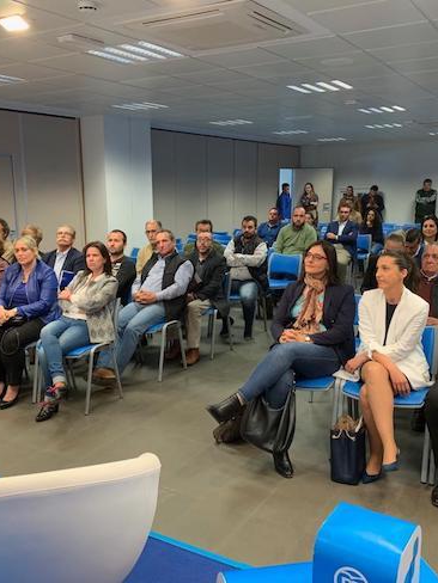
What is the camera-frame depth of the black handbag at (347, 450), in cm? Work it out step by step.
Edge pixels: (347, 415), (347, 485)
Physical span parallel to the image plane ≈ 37.9 cm
Span in pixels = 485 - 415 = 70 px
Focal length ≈ 550 px
Distance from the camera = focal length × physical span / span in pixels = 550 × 37.9 / 70 = 297.8 cm
